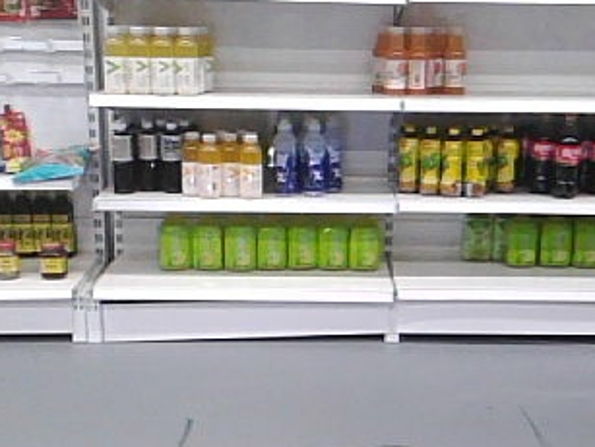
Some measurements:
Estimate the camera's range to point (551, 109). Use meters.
Approx. 2.711 meters.
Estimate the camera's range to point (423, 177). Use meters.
Approx. 2.832 meters.
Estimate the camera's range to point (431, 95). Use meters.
Approx. 2.801 meters.
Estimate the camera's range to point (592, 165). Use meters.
Approx. 2.815 meters.
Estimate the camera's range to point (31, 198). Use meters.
Approx. 3.045 meters.
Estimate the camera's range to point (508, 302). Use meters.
Approx. 2.755 meters.
